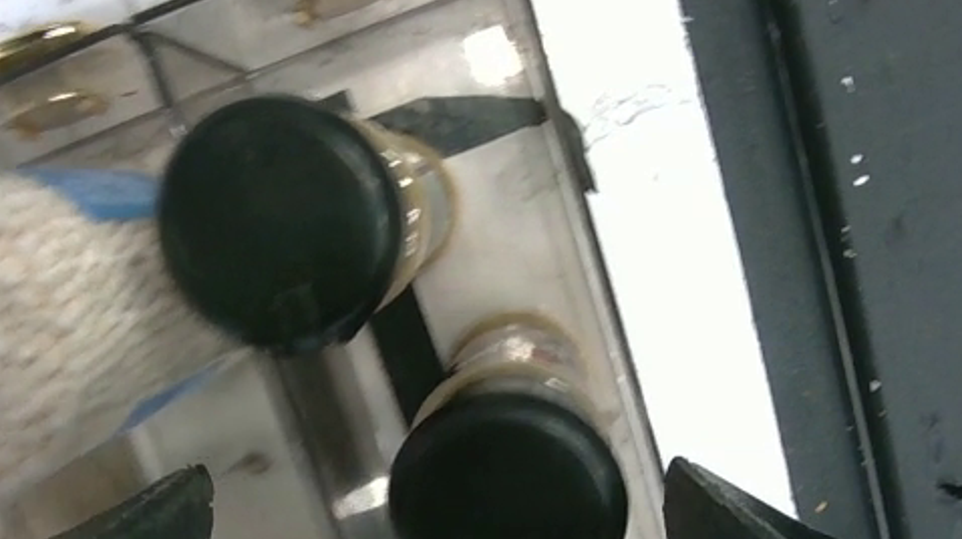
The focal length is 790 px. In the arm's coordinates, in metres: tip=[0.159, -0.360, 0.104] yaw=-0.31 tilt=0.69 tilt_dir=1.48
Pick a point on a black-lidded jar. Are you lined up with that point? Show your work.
Black-lidded jar: at (508, 493)
Going straight down, the gripper lands at: (437, 479)
Gap right in the picture ≈ 0.016 m
Gap up in the picture ≈ 0.004 m
Picture right, in the arm's axes = (cos(yaw), sin(yaw)) = (cos(-0.31), sin(-0.31)) = (0.952, -0.305)
Picture up, in the arm's axes = (-sin(yaw), cos(yaw)) = (0.305, 0.952)
Move = gap right * picture right + gap up * picture up = 0.016 * (0.952, -0.305) + 0.004 * (0.305, 0.952) = (0.016, -0.001) m
Target = tip + move = (0.159, -0.360) + (0.016, -0.001) = (0.175, -0.361) m
Distance to move = sqrt(0.016^2 + (-0.001)^2) = 0.016 m
Lined up (within 0.02 m)? 0.016 < 0.02, so yes
